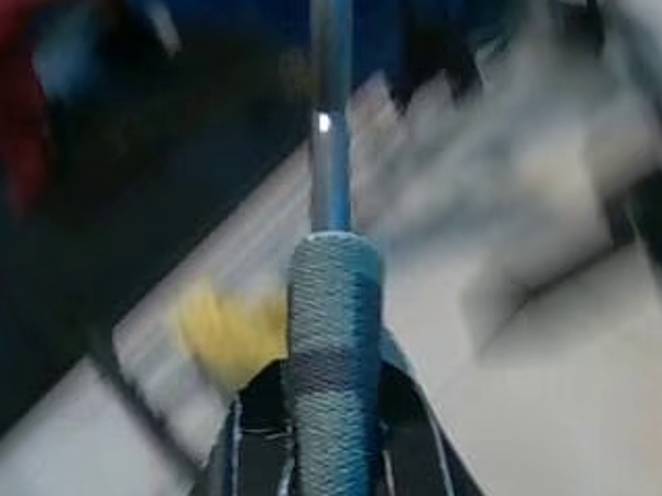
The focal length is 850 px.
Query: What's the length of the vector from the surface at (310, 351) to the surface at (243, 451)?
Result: 1.2 cm
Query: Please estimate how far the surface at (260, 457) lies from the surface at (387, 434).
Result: 1.3 cm
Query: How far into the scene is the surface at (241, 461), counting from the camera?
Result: 7.9 cm
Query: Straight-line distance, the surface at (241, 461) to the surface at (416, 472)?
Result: 1.6 cm
